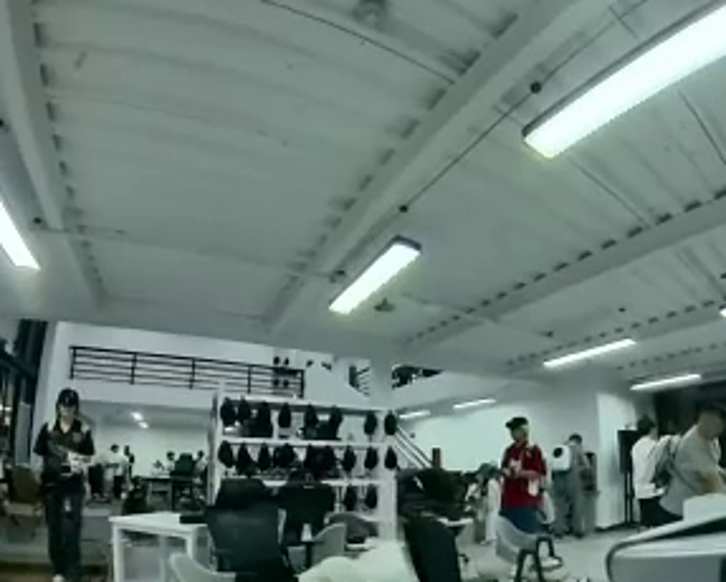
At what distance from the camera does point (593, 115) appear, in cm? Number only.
144.6
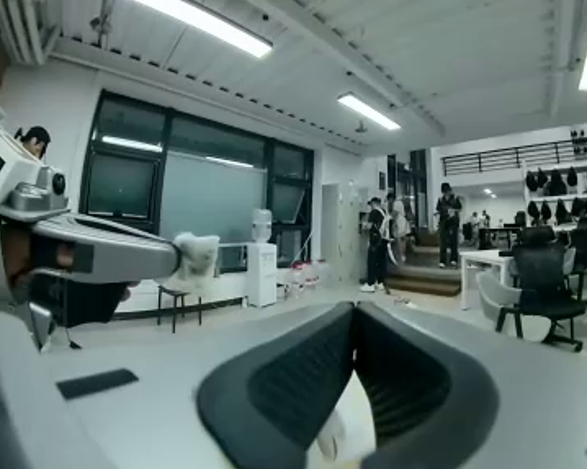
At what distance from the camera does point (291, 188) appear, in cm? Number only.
461.9
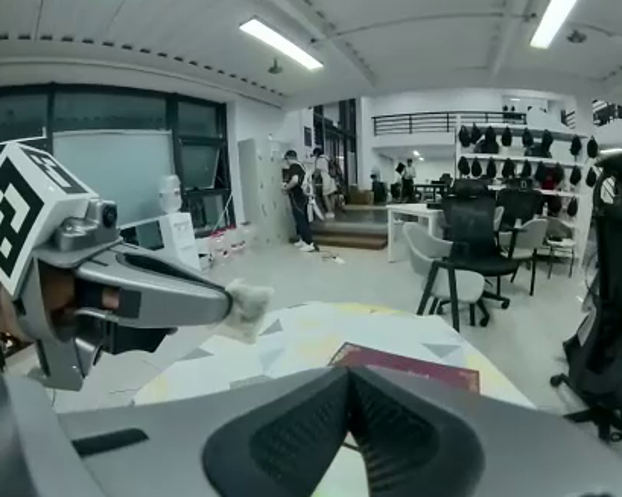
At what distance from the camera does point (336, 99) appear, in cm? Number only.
370.9
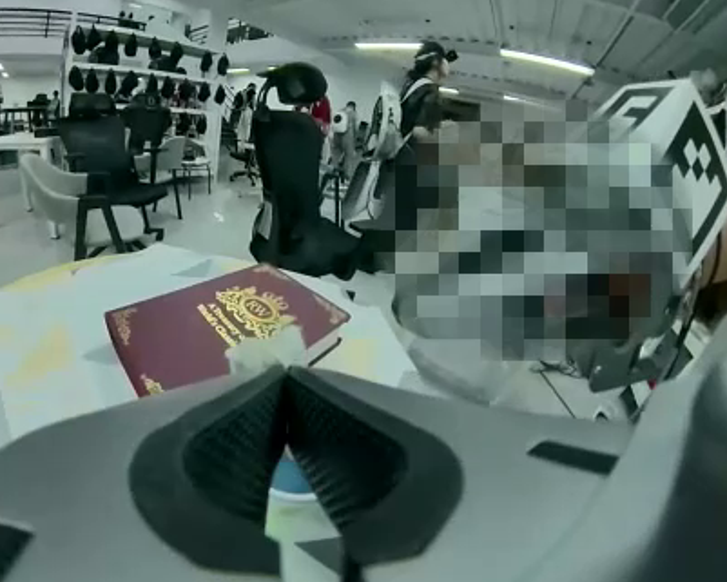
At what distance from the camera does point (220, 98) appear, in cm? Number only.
258.7
